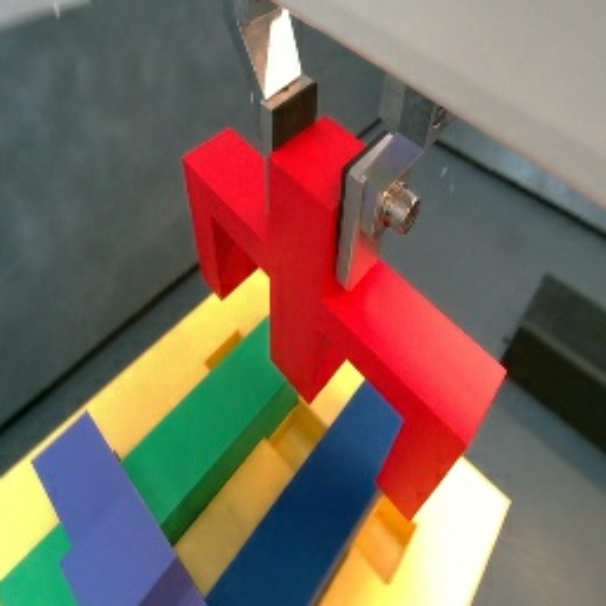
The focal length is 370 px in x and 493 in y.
> Is the spot at pixel (562,552) nearer to the point the photo was taken from than the spot at pixel (46,60)? Return JSON.
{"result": true}
> From where the camera sits, does the spot at pixel (301,526) lie nearer than the spot at pixel (252,311)? Return JSON.
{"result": true}
> How far is it from the spot at pixel (192,436) over to the spot at pixel (252,311), in metres? Return JSON.
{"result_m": 0.10}
> ok so the spot at pixel (192,436) and the spot at pixel (602,408), which one is further away from the camera in this shot
Return JSON.
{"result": "spot at pixel (602,408)"}
> Tell me the distance from the viewpoint to the spot at pixel (566,245). Answer in metres. Return JSON.
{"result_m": 0.43}
